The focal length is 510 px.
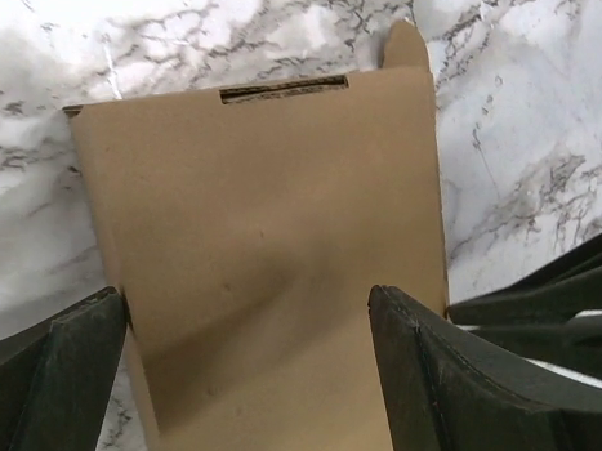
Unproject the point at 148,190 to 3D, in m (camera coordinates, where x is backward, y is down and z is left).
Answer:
(-0.140, -0.010, 0.043)

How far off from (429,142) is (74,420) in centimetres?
16.1

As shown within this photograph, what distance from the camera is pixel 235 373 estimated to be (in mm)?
161

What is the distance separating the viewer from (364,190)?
0.187m

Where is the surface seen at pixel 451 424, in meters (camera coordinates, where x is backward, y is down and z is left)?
(-0.087, 0.034, -0.026)

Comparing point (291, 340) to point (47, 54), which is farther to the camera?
point (291, 340)

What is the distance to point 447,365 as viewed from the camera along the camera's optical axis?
0.089 metres

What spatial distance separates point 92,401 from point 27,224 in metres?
0.065

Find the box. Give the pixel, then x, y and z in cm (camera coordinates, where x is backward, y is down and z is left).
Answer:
(267, 241), at (-16.4, 0.5, 1.1)

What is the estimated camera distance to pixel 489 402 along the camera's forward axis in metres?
0.072

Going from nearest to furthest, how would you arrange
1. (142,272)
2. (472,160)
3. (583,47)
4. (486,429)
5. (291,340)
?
1. (486,429)
2. (142,272)
3. (291,340)
4. (472,160)
5. (583,47)

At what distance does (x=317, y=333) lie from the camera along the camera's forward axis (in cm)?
17.9

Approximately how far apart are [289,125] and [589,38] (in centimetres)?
25.6

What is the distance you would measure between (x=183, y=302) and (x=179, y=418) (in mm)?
37

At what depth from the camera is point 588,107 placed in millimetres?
330

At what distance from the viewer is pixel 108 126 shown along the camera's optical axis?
133 mm

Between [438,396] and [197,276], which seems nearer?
[438,396]

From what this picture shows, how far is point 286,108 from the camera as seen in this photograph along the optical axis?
164 mm
